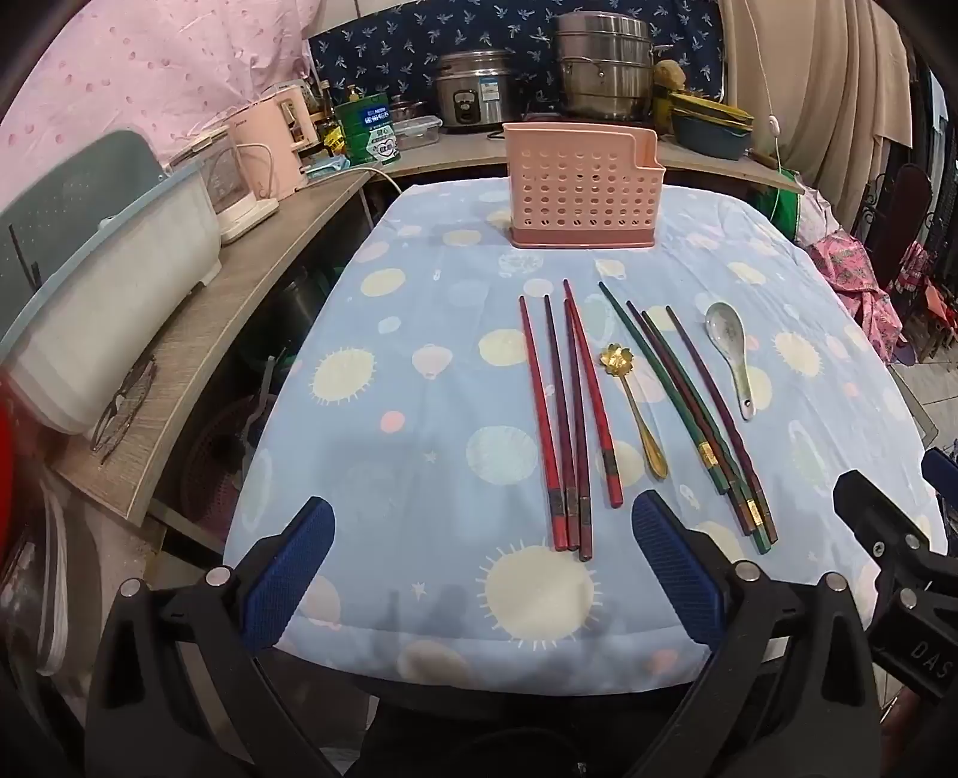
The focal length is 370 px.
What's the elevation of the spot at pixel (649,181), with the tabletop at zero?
about 8.4cm

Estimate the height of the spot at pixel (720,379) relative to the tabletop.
about 0.0cm

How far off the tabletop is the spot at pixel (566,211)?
about 4.6cm

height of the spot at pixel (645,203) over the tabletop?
about 5.4cm

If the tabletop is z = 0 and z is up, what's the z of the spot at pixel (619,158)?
about 11.1cm

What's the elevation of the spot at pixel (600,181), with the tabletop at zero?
about 8.3cm

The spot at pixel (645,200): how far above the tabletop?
about 5.9cm

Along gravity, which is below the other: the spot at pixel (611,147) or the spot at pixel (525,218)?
the spot at pixel (525,218)

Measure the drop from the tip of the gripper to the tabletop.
about 9.8cm

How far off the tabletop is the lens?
about 22.1cm

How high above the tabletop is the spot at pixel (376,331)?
about 0.0cm

